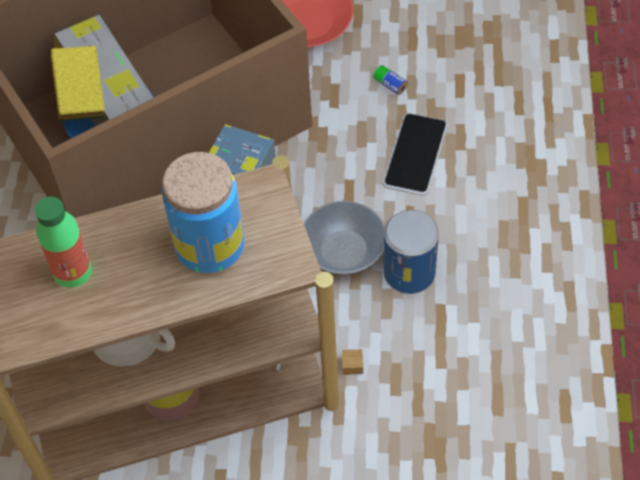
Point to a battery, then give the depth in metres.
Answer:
(390, 79), 1.972 metres

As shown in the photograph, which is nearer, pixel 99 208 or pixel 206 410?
pixel 206 410

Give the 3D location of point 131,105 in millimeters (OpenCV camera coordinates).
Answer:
(-273, -195, 1842)

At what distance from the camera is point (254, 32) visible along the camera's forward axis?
76.43 inches

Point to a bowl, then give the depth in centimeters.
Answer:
[345, 236], 184.2 centimeters

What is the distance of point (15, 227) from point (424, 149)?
61.8 centimetres

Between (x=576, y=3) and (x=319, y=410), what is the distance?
83.3 centimetres

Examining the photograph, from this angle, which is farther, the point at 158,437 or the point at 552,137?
the point at 552,137

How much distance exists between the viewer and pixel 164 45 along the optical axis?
80.86 inches

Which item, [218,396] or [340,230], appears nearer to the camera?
[218,396]

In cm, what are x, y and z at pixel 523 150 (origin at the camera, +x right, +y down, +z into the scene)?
(30.7, -13.5, 192.0)

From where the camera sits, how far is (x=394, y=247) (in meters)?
1.71

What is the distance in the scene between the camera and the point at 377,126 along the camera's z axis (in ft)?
6.41

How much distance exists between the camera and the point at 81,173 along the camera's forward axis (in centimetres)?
172.7

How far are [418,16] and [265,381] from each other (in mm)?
700

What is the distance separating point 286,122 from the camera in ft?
6.27

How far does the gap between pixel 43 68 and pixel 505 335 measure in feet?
2.67

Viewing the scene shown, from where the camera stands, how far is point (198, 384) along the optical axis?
154.2cm

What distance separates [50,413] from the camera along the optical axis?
1526 mm
